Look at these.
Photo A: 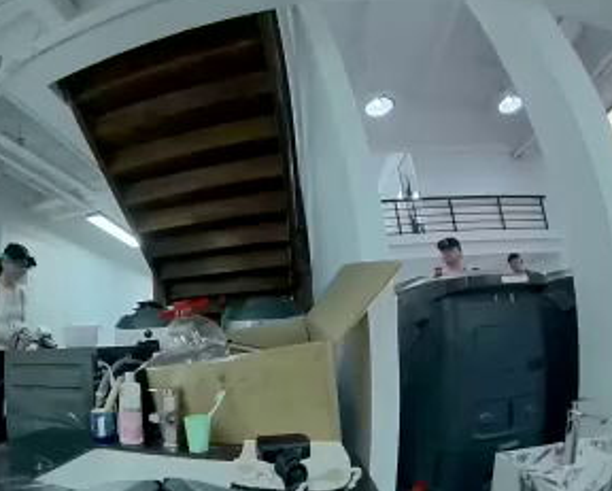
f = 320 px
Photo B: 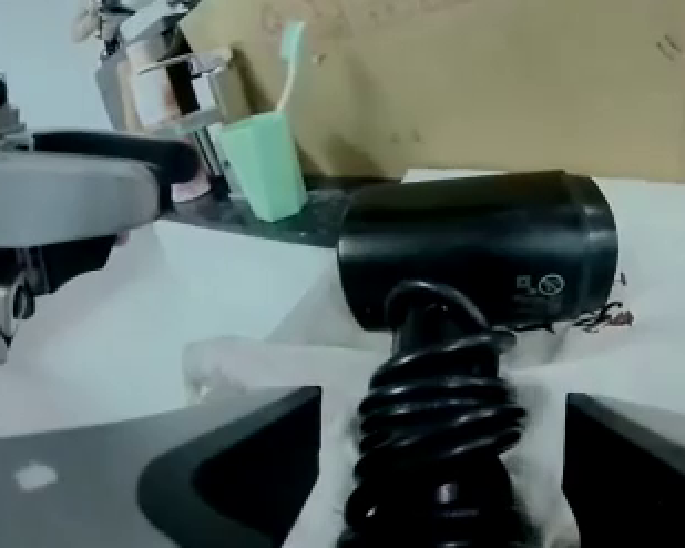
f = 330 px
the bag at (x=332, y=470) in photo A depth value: 1.8 ft
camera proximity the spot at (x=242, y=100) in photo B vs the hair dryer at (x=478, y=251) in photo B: the hair dryer at (x=478, y=251) in photo B
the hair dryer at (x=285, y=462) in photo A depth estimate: 1.8 ft
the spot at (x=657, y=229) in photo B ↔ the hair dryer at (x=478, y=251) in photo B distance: 0.5 ft
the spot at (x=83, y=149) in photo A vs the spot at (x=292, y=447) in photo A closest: the spot at (x=292, y=447) in photo A
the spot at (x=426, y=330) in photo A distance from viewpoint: 4.0 ft
